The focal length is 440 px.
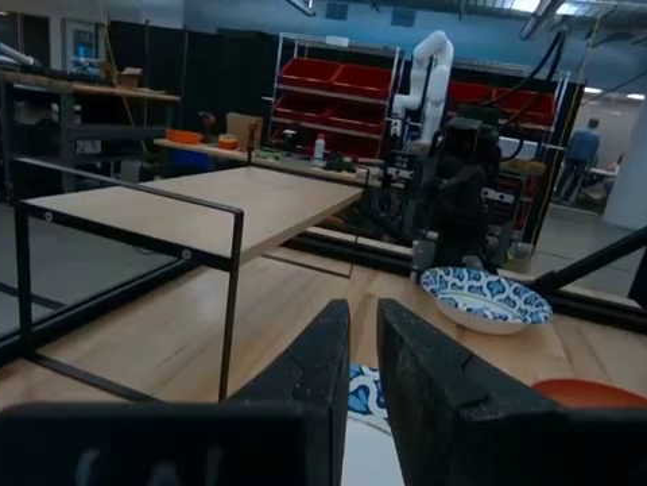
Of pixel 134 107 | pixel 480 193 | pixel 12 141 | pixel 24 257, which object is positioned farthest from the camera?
pixel 134 107

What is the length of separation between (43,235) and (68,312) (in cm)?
323.6

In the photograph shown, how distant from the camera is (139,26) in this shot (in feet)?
12.614

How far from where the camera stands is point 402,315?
9.4 centimetres

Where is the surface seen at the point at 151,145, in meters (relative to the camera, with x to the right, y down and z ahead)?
(-1.436, -0.816, 3.661)

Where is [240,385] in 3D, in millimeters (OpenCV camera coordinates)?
(-77, 132, 404)

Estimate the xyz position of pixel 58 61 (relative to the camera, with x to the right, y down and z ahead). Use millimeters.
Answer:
(-2406, -1647, 3974)

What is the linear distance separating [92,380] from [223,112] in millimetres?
3661

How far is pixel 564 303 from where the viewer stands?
0.726m

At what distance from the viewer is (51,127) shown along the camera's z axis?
10.515 feet

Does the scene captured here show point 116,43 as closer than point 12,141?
No

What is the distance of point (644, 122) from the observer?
3.912 metres

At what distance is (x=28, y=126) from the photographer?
3.203 meters

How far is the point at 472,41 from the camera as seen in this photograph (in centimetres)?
403.7

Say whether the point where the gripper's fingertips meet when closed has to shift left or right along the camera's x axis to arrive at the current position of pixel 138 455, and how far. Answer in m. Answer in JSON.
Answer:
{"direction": "left", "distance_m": 0.026}

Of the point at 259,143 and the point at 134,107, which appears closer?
the point at 259,143

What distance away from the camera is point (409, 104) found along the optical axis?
277.2 centimetres

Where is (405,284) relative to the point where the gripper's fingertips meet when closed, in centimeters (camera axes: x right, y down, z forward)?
(12.6, 5.0, 62.8)

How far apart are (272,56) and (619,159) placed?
10.784 feet

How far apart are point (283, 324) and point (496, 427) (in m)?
0.493

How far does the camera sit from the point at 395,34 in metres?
4.066

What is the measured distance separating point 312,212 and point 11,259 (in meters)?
2.927

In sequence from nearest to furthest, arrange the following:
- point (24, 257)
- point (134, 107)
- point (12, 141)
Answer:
point (24, 257) → point (12, 141) → point (134, 107)

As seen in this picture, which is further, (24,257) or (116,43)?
(116,43)

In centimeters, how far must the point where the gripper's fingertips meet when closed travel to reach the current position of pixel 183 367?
35.3

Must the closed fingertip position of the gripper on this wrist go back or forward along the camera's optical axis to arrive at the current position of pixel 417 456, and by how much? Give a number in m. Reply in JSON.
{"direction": "back", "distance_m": 0.034}

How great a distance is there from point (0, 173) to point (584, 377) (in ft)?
13.474
